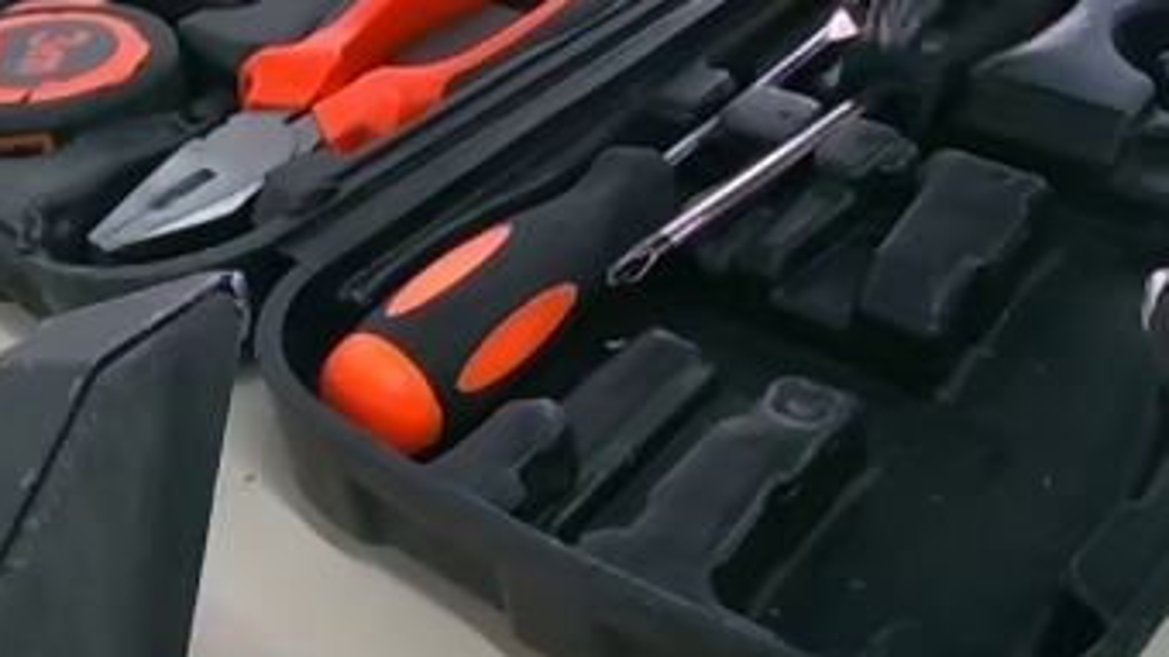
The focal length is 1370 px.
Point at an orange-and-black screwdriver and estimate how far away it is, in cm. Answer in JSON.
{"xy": [421, 376], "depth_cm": 20.6}
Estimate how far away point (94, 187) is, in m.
0.25
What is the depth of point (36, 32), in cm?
28.9
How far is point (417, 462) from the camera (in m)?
0.21
